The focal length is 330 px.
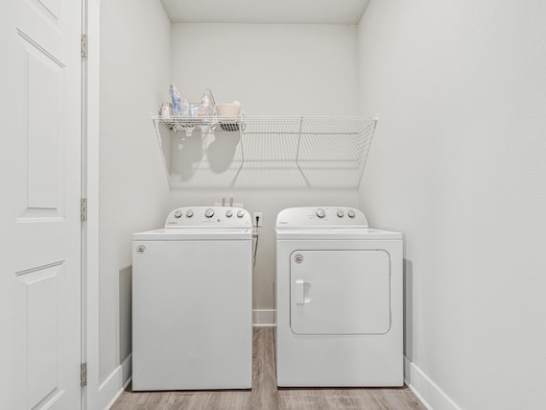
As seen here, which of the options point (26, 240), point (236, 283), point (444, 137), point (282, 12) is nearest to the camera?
point (26, 240)

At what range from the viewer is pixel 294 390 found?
5.55ft

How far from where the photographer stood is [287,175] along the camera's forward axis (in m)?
2.67

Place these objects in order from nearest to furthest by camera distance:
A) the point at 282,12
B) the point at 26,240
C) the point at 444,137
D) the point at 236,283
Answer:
the point at 26,240
the point at 444,137
the point at 236,283
the point at 282,12

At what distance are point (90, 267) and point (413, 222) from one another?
1.54m

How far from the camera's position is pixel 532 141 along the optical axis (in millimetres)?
961

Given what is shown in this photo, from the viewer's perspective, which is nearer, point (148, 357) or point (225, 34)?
point (148, 357)

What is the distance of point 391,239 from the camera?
1.73 m

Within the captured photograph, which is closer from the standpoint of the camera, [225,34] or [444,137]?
[444,137]

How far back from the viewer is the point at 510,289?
1.04m

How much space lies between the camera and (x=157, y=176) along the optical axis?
7.47ft

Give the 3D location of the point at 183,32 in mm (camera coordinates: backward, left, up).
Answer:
(-2643, 726, 1404)

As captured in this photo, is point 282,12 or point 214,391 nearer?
point 214,391

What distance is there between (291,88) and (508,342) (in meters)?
2.22

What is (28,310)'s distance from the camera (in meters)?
1.03

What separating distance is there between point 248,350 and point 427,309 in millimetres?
902

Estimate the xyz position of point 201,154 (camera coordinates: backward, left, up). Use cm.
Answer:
(-264, 58, 41)

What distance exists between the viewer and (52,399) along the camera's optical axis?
116cm

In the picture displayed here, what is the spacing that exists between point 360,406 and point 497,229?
1043mm

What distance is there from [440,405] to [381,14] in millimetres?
2242

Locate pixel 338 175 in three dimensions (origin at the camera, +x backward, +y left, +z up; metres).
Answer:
(-2.69, -0.53, 0.24)

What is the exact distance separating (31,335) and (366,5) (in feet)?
9.15

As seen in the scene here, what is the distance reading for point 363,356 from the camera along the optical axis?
1704mm
